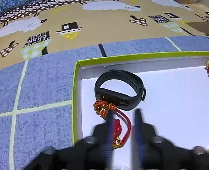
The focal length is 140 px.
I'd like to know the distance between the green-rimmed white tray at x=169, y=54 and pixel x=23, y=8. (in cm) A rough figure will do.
117 centimetres
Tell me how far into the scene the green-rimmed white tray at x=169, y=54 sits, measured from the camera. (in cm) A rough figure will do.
20 centimetres
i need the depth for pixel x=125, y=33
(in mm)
449 millimetres
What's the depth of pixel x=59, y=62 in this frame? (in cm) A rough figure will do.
24 centimetres
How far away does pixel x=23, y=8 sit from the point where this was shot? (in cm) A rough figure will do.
85 centimetres
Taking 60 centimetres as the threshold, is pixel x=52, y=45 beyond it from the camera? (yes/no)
no
